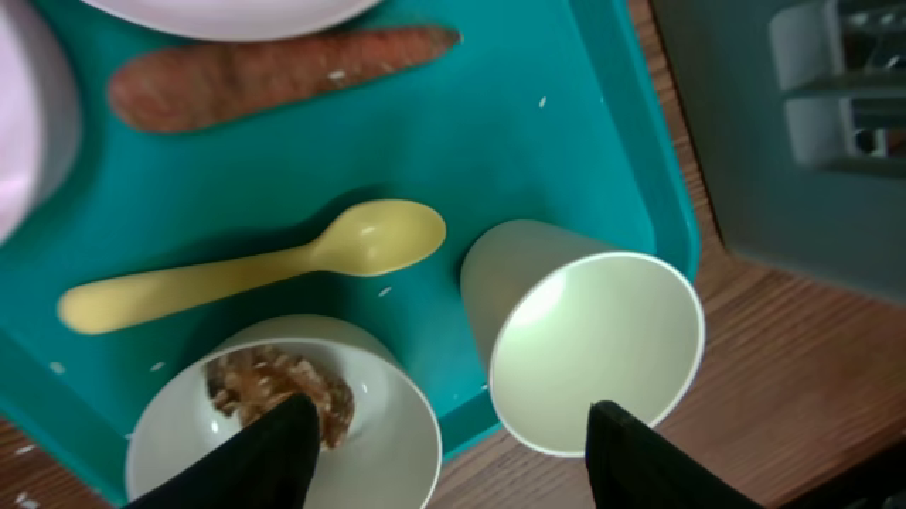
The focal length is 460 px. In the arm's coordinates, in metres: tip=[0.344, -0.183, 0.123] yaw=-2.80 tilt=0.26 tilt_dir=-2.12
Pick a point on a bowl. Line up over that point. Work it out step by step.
Bowl: at (378, 472)
Going straight down, the gripper lands at: (400, 259)
Offset right in the image ~ -0.015 m
Offset up in the image ~ -0.104 m
Image right, in the arm's axes = (cos(yaw), sin(yaw)) = (cos(-2.80), sin(-2.80)) = (-0.942, -0.335)
Image up, in the arm's axes = (-sin(yaw), cos(yaw)) = (0.335, -0.942)
Move = offset right * image right + offset up * image up = -0.015 * (-0.942, -0.335) + (-0.104) * (0.335, -0.942) = (-0.021, 0.103) m
New position = tip + move = (0.344, -0.183) + (-0.021, 0.103) = (0.323, -0.080) m
Length of the move = sqrt((-0.021)**2 + 0.103**2) = 0.105 m
Lined up before the move (within 0.02 m)? 0.105 >= 0.02, so no
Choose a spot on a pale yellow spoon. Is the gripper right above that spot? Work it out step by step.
Pale yellow spoon: at (388, 232)
Going straight down, the gripper lands at: (400, 259)
Offset right in the image ~ -0.005 m
Offset up in the image ~ 0.012 m
Image right, in the arm's axes = (cos(yaw), sin(yaw)) = (cos(-2.80), sin(-2.80)) = (-0.942, -0.335)
Image up, in the arm's axes = (-sin(yaw), cos(yaw)) = (0.335, -0.942)
Move = offset right * image right + offset up * image up = -0.005 * (-0.942, -0.335) + 0.012 * (0.335, -0.942) = (0.009, -0.010) m
New position = tip + move = (0.344, -0.183) + (0.009, -0.010) = (0.353, -0.193) m
Length of the move = sqrt(0.009**2 + (-0.010)**2) = 0.013 m
Lined up (within 0.02 m)? 0.013 < 0.02, so yes
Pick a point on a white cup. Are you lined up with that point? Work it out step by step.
White cup: at (586, 317)
Going straight down, the gripper lands at: (400, 259)
Offset right in the image ~ 0.076 m
Offset up in the image ~ -0.022 m
Image right, in the arm's axes = (cos(yaw), sin(yaw)) = (cos(-2.80), sin(-2.80)) = (-0.942, -0.335)
Image up, in the arm's axes = (-sin(yaw), cos(yaw)) = (0.335, -0.942)
Move = offset right * image right + offset up * image up = 0.076 * (-0.942, -0.335) + (-0.022) * (0.335, -0.942) = (-0.079, -0.005) m
New position = tip + move = (0.344, -0.183) + (-0.079, -0.005) = (0.265, -0.188) m
Length of the move = sqrt((-0.079)**2 + (-0.005)**2) = 0.079 m
Lined up (within 0.02 m)? 0.079 >= 0.02, so no
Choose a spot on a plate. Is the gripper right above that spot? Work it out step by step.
Plate: at (215, 26)
Going straight down, the gripper lands at: (400, 259)
Offset right in the image ~ -0.061 m
Offset up in the image ~ 0.090 m
Image right, in the arm's axes = (cos(yaw), sin(yaw)) = (cos(-2.80), sin(-2.80)) = (-0.942, -0.335)
Image up, in the arm's axes = (-sin(yaw), cos(yaw)) = (0.335, -0.942)
Move = offset right * image right + offset up * image up = -0.061 * (-0.942, -0.335) + 0.090 * (0.335, -0.942) = (0.088, -0.064) m
New position = tip + move = (0.344, -0.183) + (0.088, -0.064) = (0.432, -0.247) m
Length of the move = sqrt(0.088**2 + (-0.064)**2) = 0.109 m
Lined up (within 0.02 m)? 0.109 >= 0.02, so no
